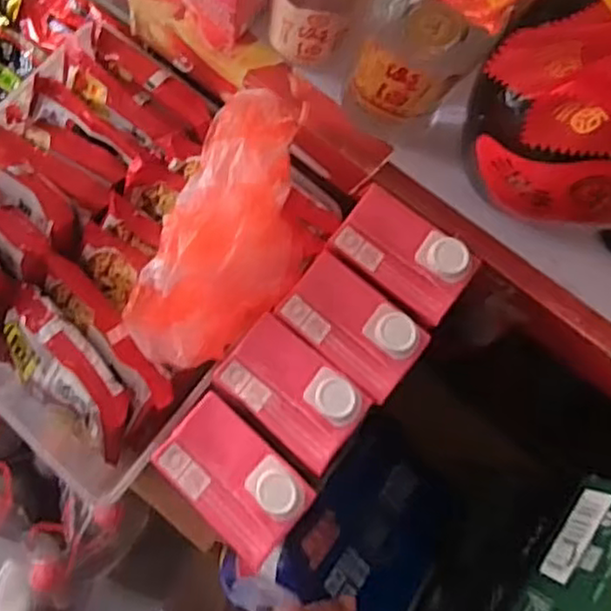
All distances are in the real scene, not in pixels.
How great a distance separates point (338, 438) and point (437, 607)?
0.243 m

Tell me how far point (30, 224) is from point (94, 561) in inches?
22.99

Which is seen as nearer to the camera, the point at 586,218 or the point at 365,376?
the point at 586,218

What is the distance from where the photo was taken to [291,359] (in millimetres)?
480

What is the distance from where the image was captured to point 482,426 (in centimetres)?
78.8

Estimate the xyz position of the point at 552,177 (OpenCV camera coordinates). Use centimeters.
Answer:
(13.3, -7.5, 39.6)

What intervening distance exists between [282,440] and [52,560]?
1.918ft

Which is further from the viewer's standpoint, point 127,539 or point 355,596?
point 127,539

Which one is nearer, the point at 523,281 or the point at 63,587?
the point at 523,281

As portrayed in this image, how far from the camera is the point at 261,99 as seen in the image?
46.8 cm

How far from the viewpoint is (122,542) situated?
94.9 centimetres

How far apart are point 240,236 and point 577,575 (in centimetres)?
27.8

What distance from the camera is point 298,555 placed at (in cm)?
60.0

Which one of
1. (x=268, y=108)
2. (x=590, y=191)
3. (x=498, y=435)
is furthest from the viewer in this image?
(x=498, y=435)

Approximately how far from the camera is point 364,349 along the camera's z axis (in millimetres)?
486

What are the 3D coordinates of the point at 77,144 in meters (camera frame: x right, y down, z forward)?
(-0.196, -0.137, 0.543)

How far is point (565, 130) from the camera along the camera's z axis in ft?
1.181

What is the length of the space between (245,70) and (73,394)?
0.915ft

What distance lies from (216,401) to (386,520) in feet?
0.821

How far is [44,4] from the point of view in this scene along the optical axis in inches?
28.18

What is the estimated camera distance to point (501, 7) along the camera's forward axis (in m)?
0.323

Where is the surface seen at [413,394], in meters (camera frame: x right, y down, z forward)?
(0.102, 0.081, 0.756)

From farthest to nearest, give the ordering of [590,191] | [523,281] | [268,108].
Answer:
[523,281], [268,108], [590,191]
